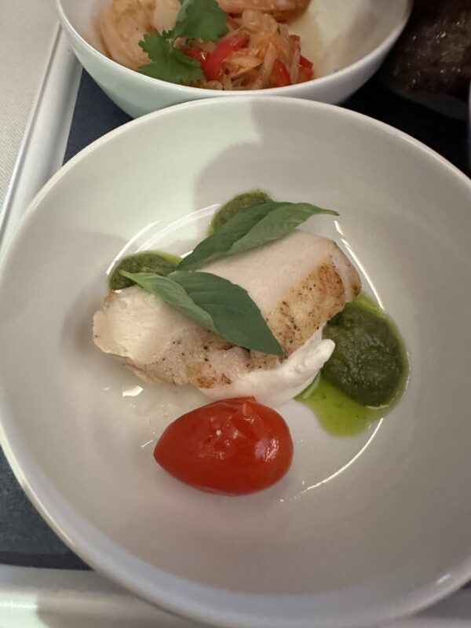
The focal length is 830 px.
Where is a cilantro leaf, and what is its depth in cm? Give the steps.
Position in the image: (168, 61)
Edges: (139, 42), (198, 80)
Apparent span = √((198 − 139)² + (80 − 42)²) = 70 px
Real span ≈ 2.2 cm
Distance from the camera = focal length × real span ÷ apparent span = 830 × 2.2 ÷ 70 = 26.1 cm
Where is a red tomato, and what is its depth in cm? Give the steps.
Position in the image: (228, 447)
Edges: (154, 450), (292, 444)
Apparent span = √((292 − 154)² + (450 − 444)²) = 138 px
Real span ≈ 3.5 cm
Distance from the camera = focal length × real span ÷ apparent span = 830 × 3.5 ÷ 138 = 21.1 cm
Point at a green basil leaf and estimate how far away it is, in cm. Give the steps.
Position in the image: (213, 307)
Edges: (122, 271), (282, 351)
Apparent span = √((282 − 122)² + (351 − 271)²) = 179 px
Real span ≈ 4.7 cm
Distance from the camera = focal length × real span ÷ apparent span = 830 × 4.7 ÷ 179 = 21.8 cm
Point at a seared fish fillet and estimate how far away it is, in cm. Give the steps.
Position in the image: (204, 355)
Edges: (105, 352), (355, 270)
Apparent span = √((355 − 105)² + (352 − 270)²) = 263 px
Real span ≈ 7.1 cm
Distance from the camera = focal length × real span ÷ apparent span = 830 × 7.1 ÷ 263 = 22.4 cm
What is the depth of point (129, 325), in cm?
22.5
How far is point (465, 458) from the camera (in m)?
0.210
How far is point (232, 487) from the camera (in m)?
0.208
